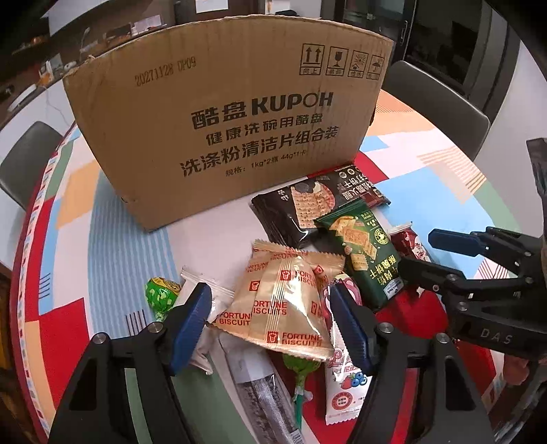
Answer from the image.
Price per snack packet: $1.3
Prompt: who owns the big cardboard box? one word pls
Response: Unknown

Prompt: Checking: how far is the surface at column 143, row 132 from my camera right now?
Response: Roughly 95 mm.

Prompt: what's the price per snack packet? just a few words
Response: $1.3 per packet

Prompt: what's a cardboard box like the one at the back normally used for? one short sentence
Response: It's used for packing, storing and shipping goods.

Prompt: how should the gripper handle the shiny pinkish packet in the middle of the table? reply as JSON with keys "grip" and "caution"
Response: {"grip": "close gently on both sides", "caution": "don't squeeze hard, the wrapper could tear or the contents get crushed"}

